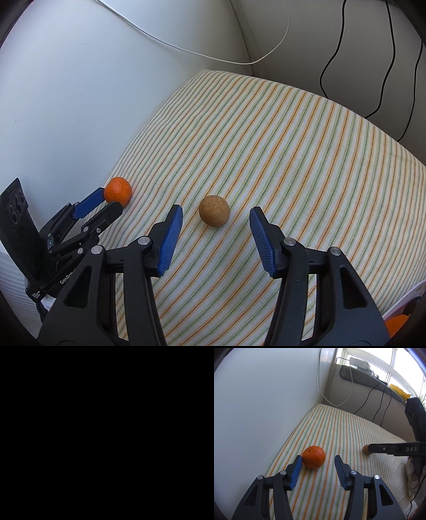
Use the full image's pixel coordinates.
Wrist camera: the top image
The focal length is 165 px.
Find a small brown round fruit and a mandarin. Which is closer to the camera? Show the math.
Small brown round fruit: at (214, 211), depth: about 11.4 cm
Mandarin: at (118, 191), depth: about 15.7 cm
Compare the depths: 11.4 < 15.7
Answer: small brown round fruit
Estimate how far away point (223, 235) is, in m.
0.120
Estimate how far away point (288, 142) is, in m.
0.133
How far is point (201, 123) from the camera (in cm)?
17.8
